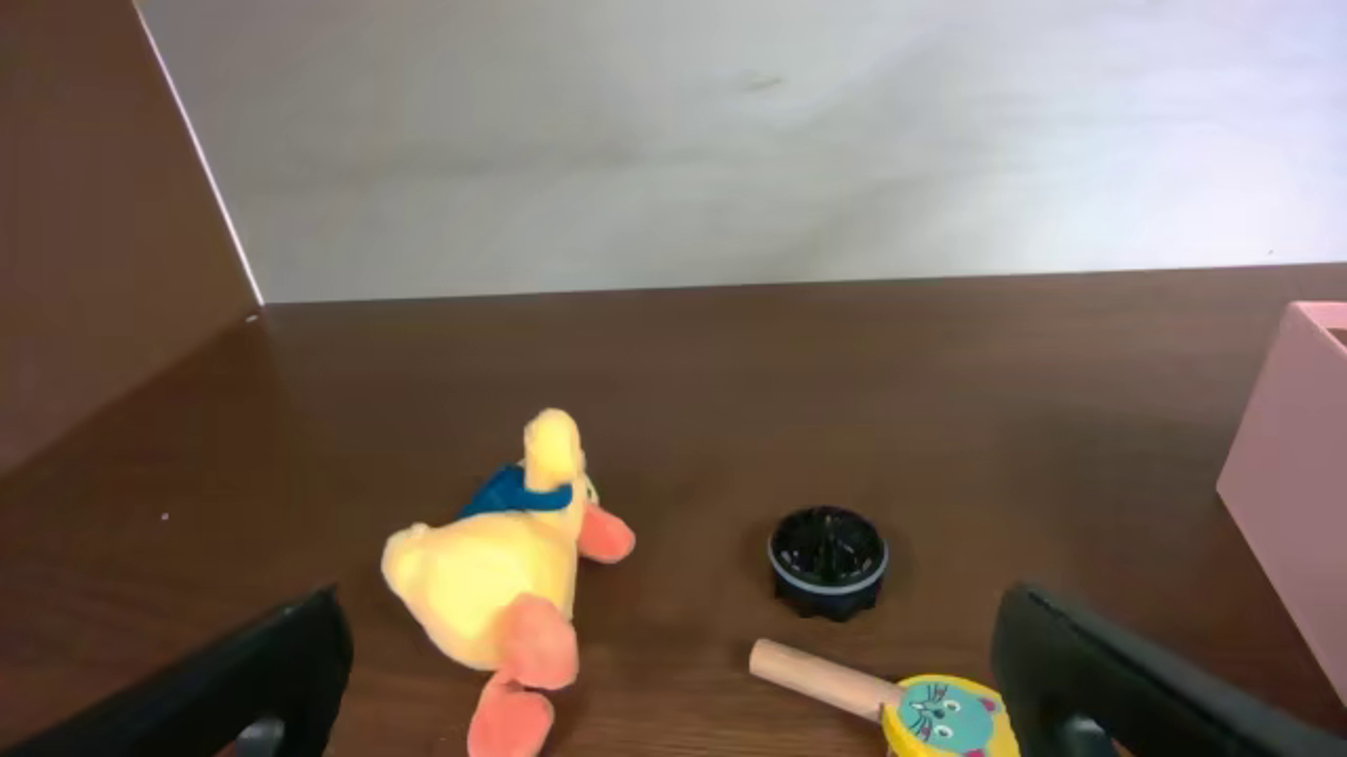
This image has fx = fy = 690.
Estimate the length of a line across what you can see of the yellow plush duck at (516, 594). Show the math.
True span ≈ 10.3 cm
Opposite edges: (431, 640), (632, 533)
Span in the image = √((632 − 431)² + (640 − 533)²) = 228 px
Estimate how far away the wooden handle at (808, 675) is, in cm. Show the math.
True span ≈ 5.6 cm
Opposite edges: (752, 656), (893, 705)
Span in the image = √((893 − 752)² + (705 − 656)²) = 149 px
Distance = focal length × true span / span in the image = 690 × 5.6 / 149 = 25.9 cm
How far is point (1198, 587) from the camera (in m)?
0.292
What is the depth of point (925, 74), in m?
0.519
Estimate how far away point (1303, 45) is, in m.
0.477
